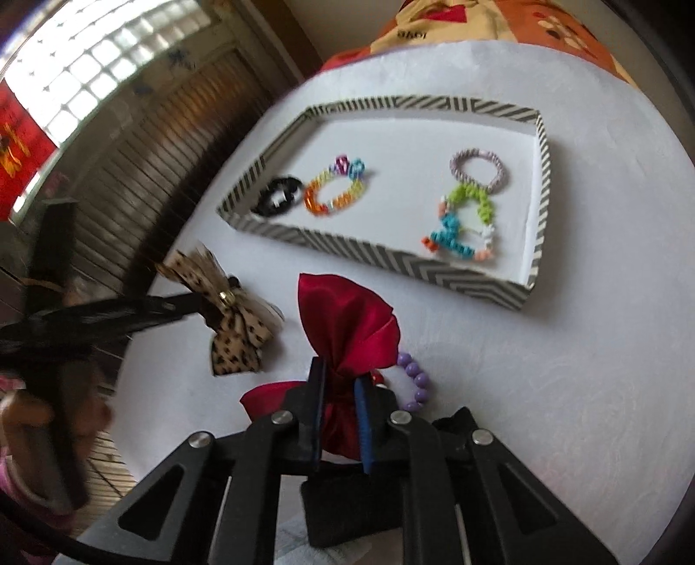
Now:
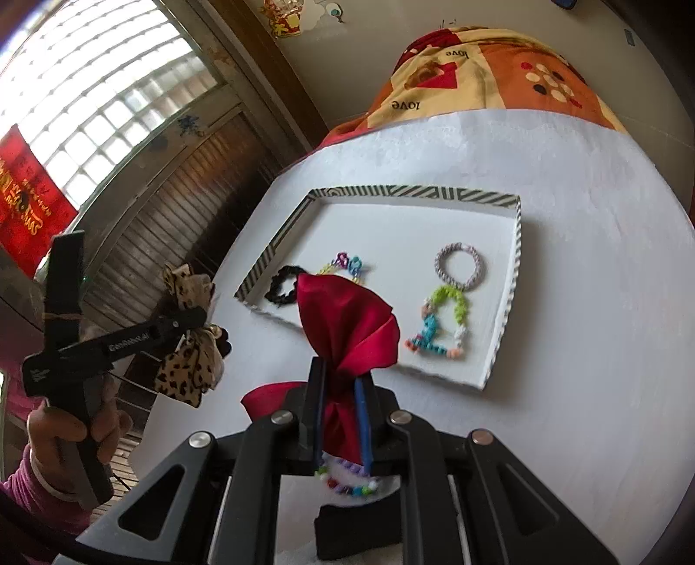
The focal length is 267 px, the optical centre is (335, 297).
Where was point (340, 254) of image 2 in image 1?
[339, 159]
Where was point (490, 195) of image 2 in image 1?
[507, 108]
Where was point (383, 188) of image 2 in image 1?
[388, 100]
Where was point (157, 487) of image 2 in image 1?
on the gripper
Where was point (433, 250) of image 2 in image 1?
[447, 153]
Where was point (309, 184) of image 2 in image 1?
[305, 104]
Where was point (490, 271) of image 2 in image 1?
[514, 176]
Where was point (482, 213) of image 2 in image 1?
[498, 127]
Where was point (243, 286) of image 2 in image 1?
[228, 201]
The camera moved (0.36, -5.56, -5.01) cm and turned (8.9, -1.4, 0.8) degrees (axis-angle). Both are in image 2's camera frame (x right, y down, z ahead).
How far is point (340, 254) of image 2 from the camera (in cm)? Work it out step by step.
Match in image 1: (339, 159)
Lens distortion: too large to triangulate
Estimated depth: about 33.7 cm
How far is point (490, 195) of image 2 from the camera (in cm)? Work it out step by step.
Match in image 1: (507, 108)
Lens distortion: too large to triangulate
Estimated depth: about 26.4 cm
